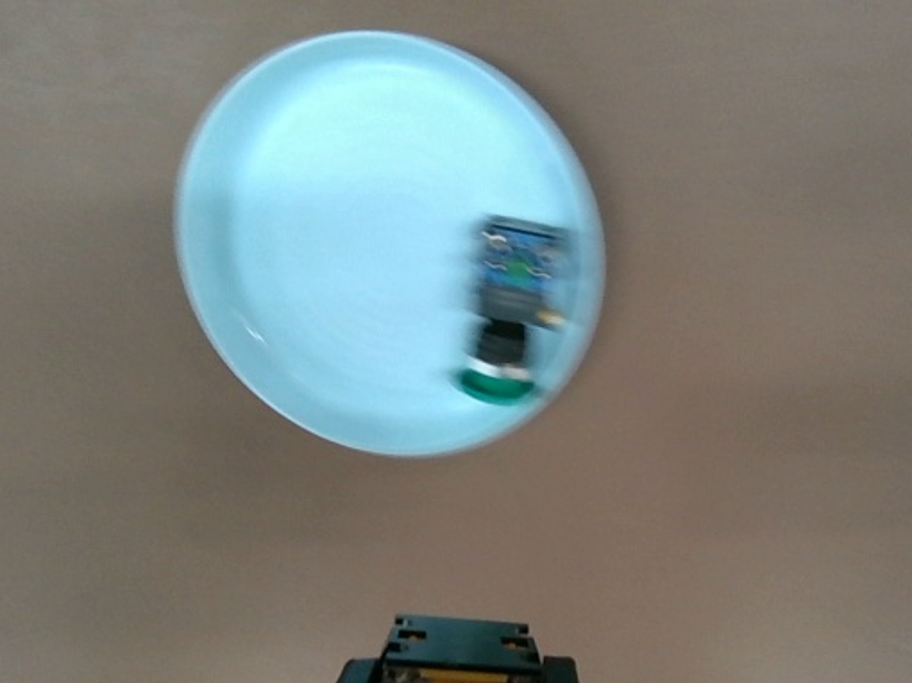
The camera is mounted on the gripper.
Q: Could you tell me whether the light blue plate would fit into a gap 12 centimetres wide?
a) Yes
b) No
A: b
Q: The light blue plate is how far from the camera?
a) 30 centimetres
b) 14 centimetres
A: a
